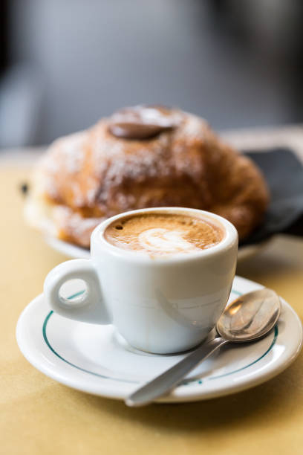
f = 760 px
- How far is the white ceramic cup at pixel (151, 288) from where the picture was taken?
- It's about 12.4 inches away.
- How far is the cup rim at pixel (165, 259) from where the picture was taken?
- It's about 12.3 inches away.
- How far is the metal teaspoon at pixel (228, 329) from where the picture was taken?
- It's about 13.4 inches away.
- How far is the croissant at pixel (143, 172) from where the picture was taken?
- It's about 18.8 inches away.
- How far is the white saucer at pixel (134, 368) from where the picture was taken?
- It's about 12.5 inches away.
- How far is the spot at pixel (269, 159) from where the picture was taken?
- It's about 24.3 inches away.
